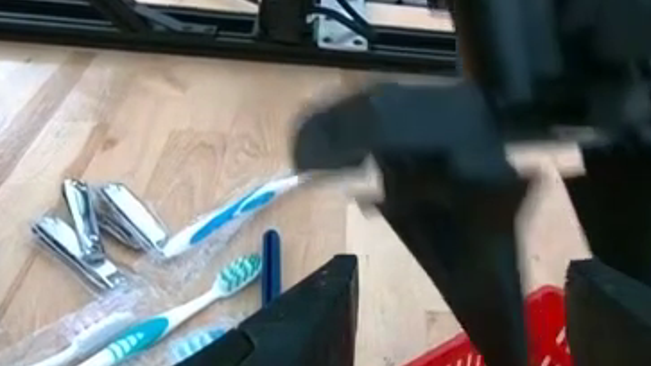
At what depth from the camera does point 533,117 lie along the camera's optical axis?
0.527 feet

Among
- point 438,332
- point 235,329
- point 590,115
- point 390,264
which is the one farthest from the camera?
point 390,264

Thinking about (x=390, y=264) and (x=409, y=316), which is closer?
(x=409, y=316)

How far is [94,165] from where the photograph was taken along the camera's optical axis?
1.445 feet

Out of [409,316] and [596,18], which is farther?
[409,316]

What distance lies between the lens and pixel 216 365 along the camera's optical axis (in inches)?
2.64

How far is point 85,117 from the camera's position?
0.487m

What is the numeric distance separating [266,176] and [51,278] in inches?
6.05

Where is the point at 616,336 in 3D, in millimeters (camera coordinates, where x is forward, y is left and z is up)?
(79, -42, -22)

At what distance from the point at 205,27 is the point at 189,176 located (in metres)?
0.204

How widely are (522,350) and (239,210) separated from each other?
265 millimetres

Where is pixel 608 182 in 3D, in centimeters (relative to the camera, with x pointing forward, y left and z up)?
(22.3, -11.4, 0.0)

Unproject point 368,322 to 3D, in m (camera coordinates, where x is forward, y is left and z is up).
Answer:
(0.341, -0.026, -0.081)

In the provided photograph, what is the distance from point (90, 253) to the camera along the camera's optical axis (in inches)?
14.12

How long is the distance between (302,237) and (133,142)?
0.531ft

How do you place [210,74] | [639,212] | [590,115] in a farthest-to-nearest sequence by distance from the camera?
[210,74] > [639,212] > [590,115]

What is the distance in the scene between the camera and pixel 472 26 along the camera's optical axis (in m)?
0.158

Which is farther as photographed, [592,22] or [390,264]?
[390,264]

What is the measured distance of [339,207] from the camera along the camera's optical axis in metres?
0.418

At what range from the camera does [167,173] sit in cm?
43.8

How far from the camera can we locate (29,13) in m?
0.591

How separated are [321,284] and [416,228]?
9.8 centimetres
